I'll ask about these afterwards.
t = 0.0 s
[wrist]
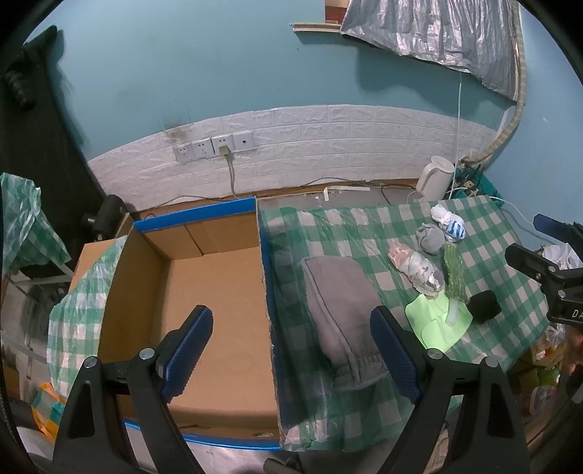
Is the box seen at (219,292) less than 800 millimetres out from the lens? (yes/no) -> Yes.
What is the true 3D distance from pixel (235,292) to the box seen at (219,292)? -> Around 30 millimetres.
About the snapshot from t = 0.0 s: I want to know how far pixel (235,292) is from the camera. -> Around 351 millimetres.
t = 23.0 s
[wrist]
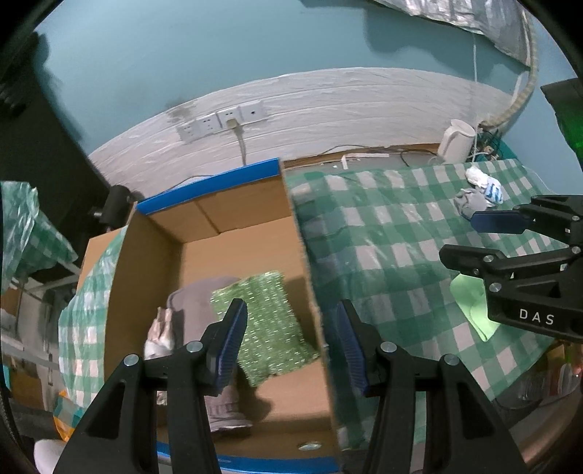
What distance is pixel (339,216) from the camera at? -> Around 306 millimetres.
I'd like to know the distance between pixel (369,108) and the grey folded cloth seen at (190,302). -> Around 876 millimetres.
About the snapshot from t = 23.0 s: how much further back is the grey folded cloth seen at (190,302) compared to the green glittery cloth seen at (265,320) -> Around 62 millimetres.
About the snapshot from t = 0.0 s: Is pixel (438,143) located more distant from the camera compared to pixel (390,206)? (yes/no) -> Yes.
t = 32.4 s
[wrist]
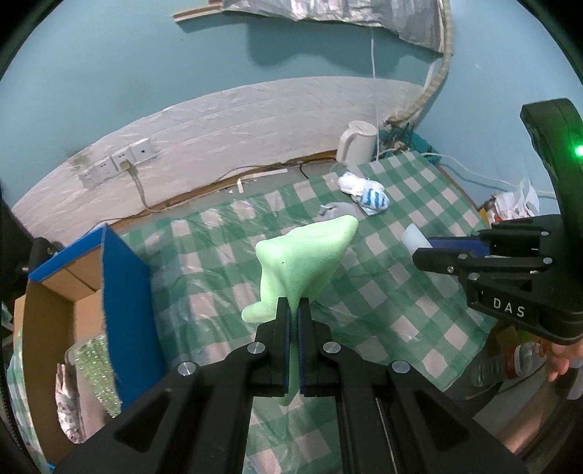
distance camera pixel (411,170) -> Around 431 millimetres.
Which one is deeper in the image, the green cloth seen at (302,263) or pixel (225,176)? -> Pixel (225,176).
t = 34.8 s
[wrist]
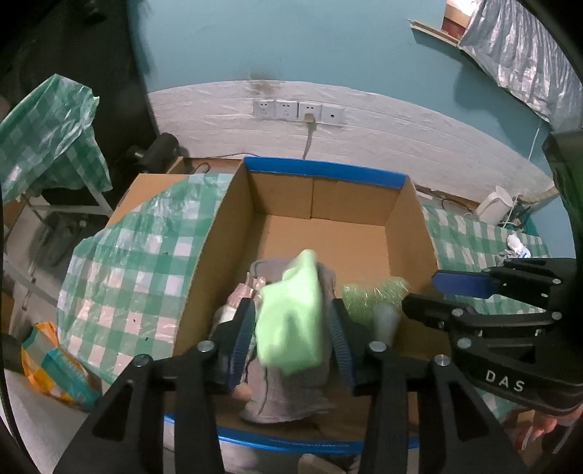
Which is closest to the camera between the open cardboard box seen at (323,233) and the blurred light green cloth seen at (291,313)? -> The blurred light green cloth.
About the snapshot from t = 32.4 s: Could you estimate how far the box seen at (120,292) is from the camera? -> Around 191 millimetres.
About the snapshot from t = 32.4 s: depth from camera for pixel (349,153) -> Around 821 millimetres.
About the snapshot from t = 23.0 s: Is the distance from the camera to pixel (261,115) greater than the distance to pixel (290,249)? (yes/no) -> Yes.
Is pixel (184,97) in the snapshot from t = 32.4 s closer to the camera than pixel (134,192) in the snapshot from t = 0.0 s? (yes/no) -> Yes.
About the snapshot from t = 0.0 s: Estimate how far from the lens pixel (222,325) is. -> Around 318 millimetres.
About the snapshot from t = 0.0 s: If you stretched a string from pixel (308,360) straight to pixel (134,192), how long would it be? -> Around 1094 millimetres.
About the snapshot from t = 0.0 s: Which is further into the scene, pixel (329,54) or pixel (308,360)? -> Pixel (329,54).
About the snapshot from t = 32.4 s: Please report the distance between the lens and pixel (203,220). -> Around 329 millimetres.
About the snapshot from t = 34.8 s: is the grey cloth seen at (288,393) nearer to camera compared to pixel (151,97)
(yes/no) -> Yes.
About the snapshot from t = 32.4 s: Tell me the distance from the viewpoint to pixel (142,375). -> Around 161 millimetres.
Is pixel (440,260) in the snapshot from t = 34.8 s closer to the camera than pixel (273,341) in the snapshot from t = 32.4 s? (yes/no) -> No.
